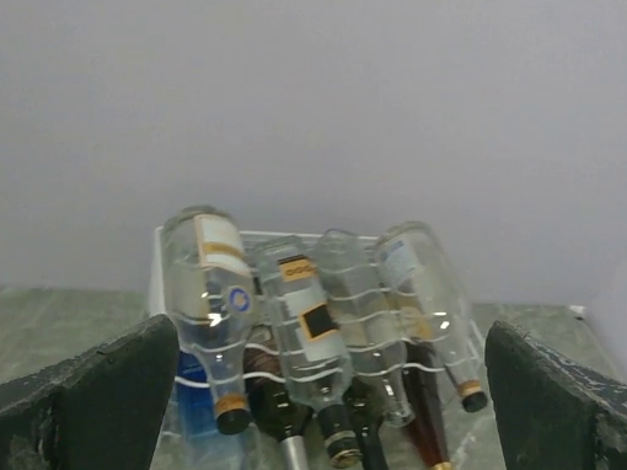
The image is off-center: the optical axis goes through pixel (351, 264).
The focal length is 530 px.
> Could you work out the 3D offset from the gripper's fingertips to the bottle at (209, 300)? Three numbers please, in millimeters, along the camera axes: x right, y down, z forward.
-131, 18, 364
